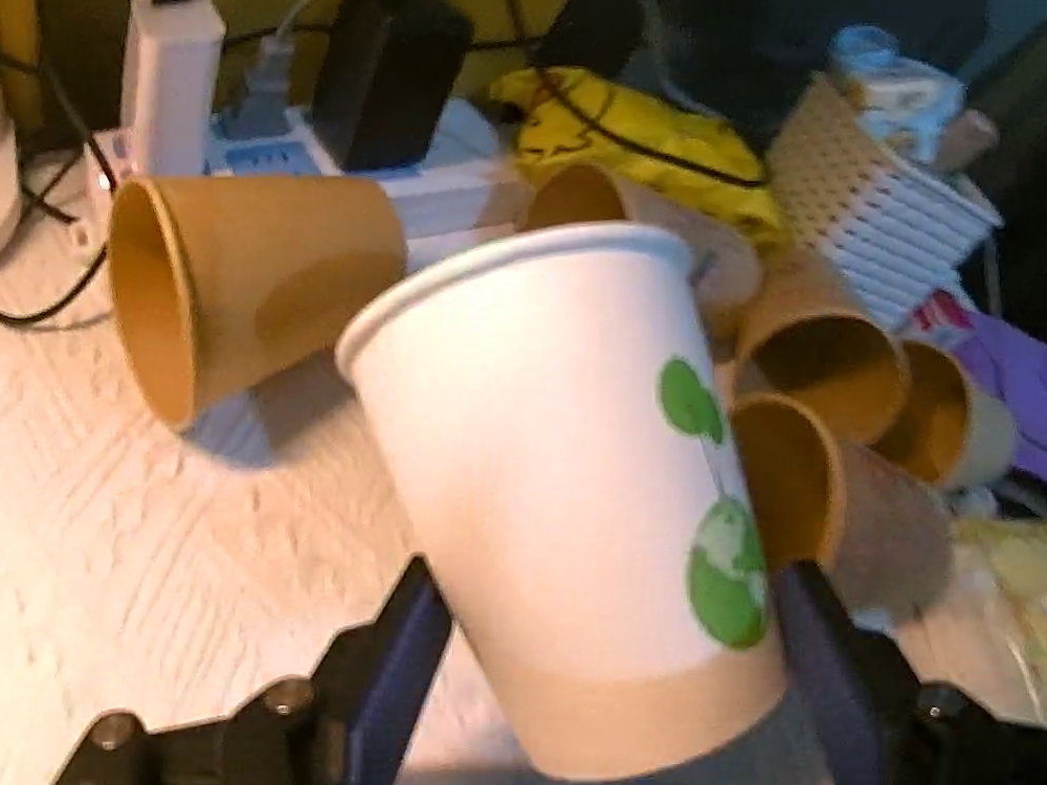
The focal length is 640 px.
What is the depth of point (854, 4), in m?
0.393
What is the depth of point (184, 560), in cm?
13.8
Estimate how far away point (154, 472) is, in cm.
14.6
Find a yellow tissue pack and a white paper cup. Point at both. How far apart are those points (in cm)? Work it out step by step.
Yellow tissue pack: at (552, 137), depth ~ 25.0 cm
White paper cup: at (535, 379), depth ~ 9.1 cm
Difference in the image plane ~ 11.0 cm
Depth difference = 25.0 - 9.1 = 15.9 cm
Total distance = sqrt(difference in the image plane**2 + depth difference**2) = sqrt(11.0**2 + 15.9**2) = 19.3 cm
